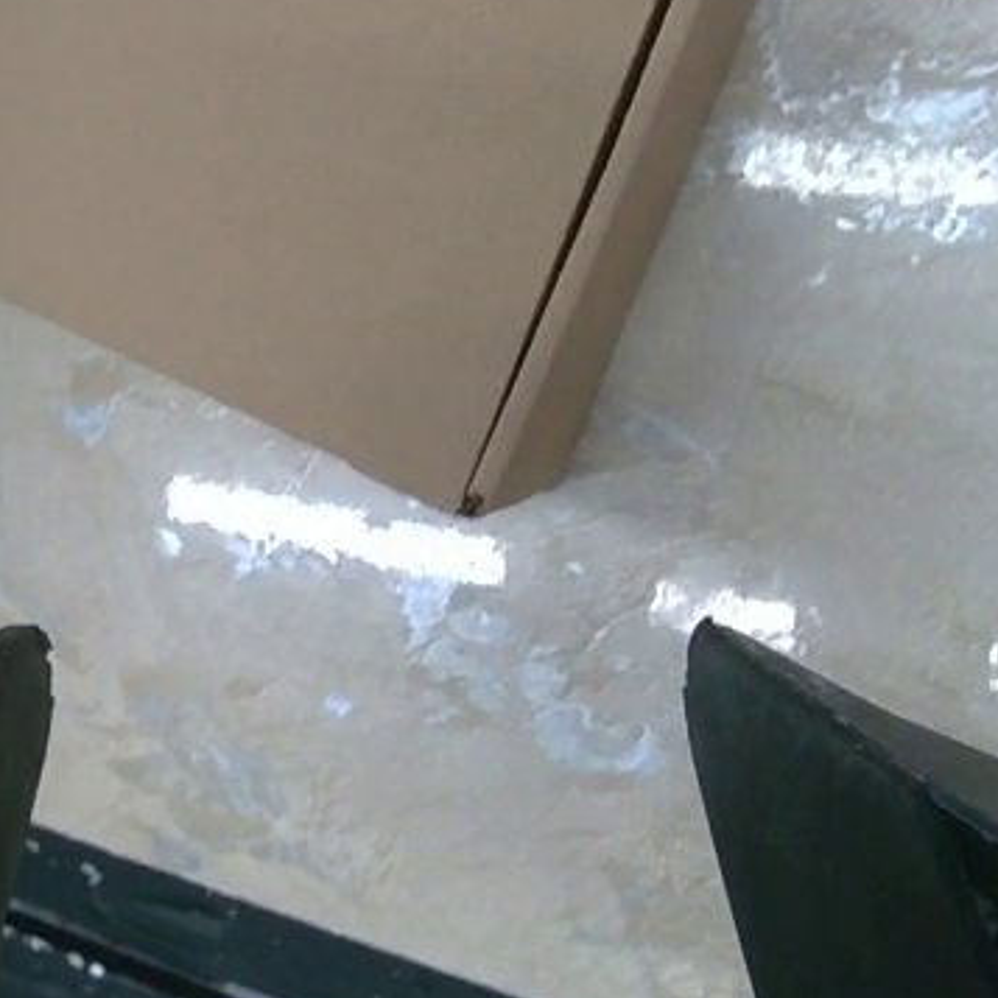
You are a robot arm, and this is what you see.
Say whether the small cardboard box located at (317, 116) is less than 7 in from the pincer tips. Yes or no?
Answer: Yes.
